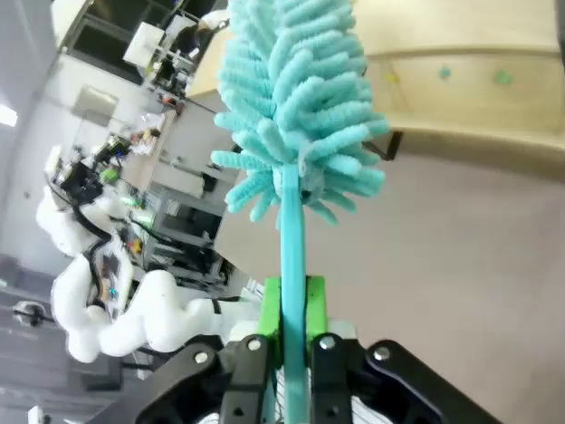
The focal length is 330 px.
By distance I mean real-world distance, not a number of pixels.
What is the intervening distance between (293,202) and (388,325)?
522mm

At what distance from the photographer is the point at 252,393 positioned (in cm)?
8.1

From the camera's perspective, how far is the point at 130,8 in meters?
4.69

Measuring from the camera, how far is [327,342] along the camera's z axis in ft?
0.33

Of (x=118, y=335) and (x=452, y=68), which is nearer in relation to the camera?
(x=452, y=68)

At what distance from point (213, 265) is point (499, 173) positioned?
2346 millimetres

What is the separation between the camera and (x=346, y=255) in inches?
27.49

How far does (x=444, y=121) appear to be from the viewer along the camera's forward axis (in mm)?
422

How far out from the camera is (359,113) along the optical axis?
145 millimetres

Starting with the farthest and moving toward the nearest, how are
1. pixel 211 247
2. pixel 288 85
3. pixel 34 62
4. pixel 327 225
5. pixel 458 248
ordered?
pixel 34 62 → pixel 211 247 → pixel 327 225 → pixel 458 248 → pixel 288 85

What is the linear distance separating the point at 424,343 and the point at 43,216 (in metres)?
0.93

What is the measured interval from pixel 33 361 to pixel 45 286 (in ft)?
6.84

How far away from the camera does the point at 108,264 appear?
2790 mm

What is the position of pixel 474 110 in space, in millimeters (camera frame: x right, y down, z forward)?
(267, -142, 385)

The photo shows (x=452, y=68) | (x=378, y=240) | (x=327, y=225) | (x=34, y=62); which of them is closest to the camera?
(x=452, y=68)

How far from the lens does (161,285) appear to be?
2.884 feet

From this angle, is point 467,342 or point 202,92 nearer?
point 467,342

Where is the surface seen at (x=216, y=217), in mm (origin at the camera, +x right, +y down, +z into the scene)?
(-541, 47, 2651)

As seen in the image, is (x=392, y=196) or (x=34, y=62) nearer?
(x=392, y=196)

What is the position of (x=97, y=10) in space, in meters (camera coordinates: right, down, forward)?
(-3.303, -3.619, 4.368)

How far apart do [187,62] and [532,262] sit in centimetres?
216.1

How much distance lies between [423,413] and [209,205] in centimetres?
250.3

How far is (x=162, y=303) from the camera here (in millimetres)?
843
